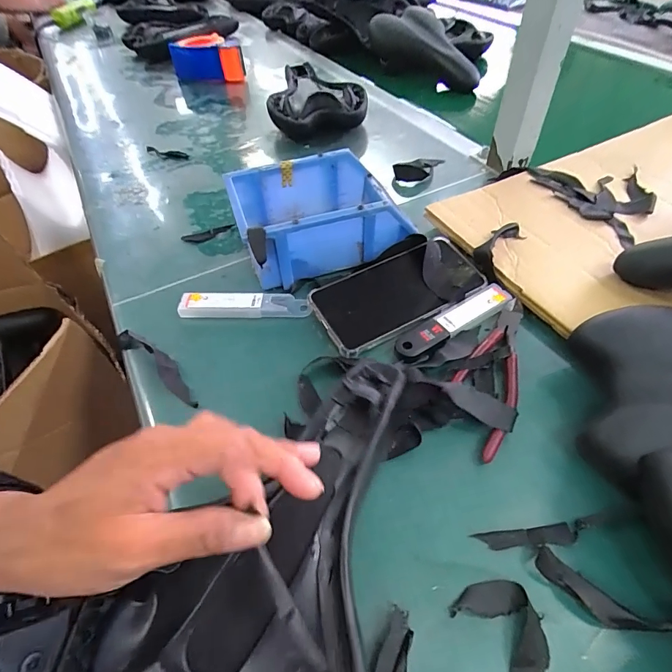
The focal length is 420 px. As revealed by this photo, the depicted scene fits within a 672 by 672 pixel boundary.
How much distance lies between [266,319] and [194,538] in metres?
0.247

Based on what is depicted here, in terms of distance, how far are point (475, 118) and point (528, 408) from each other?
0.661m

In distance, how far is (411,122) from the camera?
2.157ft

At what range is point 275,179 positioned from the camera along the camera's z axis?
45.4 centimetres

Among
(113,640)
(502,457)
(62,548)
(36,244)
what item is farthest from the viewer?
(36,244)

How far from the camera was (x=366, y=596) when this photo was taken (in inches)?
10.06

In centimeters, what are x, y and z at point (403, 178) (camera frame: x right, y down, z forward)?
(9.0, -20.9, 55.6)

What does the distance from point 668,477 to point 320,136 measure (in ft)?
1.967

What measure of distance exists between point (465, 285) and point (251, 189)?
247 mm

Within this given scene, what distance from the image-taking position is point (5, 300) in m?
0.739

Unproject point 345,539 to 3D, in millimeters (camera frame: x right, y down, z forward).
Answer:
(6, 117, 241)

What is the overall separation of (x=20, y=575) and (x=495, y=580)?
24.7 cm

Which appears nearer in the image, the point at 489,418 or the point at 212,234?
the point at 489,418

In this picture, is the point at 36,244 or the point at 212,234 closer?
the point at 212,234

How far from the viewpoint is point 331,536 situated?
245 millimetres

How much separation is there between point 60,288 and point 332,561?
741mm

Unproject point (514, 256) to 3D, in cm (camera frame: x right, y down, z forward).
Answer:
(18.2, -8.1, 42.5)

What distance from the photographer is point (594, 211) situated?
0.470m

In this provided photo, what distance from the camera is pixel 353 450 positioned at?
0.919 ft

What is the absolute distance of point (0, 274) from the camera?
713 mm

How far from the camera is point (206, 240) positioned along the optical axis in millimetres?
494

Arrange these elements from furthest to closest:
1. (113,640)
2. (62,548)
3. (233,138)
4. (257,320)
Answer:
(233,138)
(257,320)
(113,640)
(62,548)
